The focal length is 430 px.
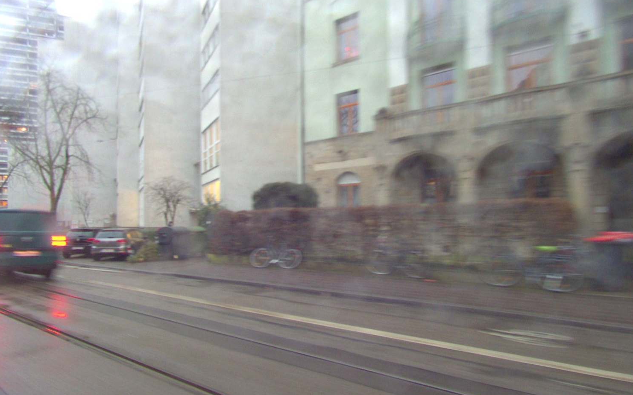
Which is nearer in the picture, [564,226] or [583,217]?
[564,226]

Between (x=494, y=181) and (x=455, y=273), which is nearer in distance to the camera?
(x=455, y=273)

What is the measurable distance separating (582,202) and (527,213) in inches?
158

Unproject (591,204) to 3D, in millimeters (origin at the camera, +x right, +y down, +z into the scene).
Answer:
(7590, 205, 12462)

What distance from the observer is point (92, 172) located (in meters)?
39.9

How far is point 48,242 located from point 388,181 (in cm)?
1126

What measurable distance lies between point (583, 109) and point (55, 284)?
15.1 metres

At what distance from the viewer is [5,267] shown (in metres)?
9.35

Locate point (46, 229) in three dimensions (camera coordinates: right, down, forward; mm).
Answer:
(-6764, 761, 10150)

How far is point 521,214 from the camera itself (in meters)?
9.72

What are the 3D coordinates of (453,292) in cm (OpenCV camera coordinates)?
(286, 195, 913)

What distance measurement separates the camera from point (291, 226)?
13825 millimetres

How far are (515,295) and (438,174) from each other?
8197 millimetres

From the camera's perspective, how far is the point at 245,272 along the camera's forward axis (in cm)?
1335

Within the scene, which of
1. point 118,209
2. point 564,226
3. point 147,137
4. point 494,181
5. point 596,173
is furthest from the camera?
point 118,209

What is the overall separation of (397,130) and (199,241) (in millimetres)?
10107

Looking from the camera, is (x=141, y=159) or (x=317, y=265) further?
(x=141, y=159)

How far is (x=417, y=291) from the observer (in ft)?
35.3

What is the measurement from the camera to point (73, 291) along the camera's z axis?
9516mm

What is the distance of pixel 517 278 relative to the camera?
9.44 meters

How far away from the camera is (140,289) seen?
397 inches

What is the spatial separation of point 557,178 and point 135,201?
29963 millimetres

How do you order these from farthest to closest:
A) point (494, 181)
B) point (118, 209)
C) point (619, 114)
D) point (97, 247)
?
point (118, 209), point (97, 247), point (494, 181), point (619, 114)
